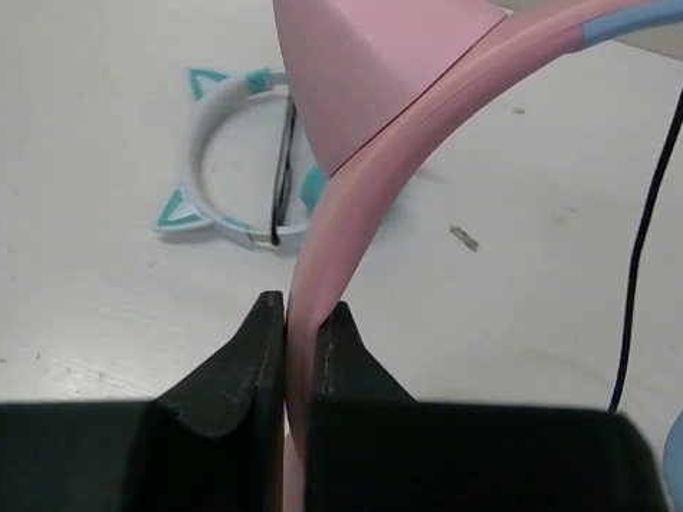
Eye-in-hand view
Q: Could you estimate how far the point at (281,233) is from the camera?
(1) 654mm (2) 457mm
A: 2
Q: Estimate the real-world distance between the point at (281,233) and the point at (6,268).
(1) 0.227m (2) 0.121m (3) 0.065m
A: 1
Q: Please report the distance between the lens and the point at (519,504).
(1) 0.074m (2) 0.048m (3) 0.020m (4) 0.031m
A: 4
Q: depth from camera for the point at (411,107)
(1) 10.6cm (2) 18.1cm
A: 1
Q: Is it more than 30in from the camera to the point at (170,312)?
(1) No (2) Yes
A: 1
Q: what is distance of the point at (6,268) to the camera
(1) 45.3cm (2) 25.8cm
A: 1
